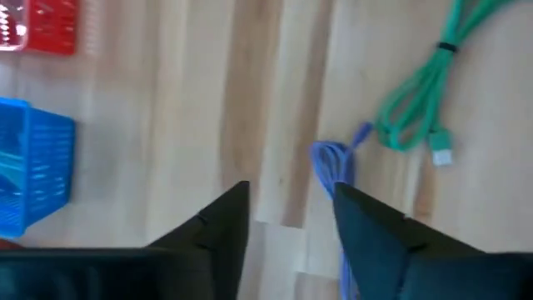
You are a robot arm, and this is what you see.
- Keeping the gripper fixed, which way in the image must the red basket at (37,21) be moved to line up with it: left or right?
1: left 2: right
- 2: right
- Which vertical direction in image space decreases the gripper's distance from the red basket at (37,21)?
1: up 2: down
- 1: up
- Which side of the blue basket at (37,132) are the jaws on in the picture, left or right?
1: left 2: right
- 2: right
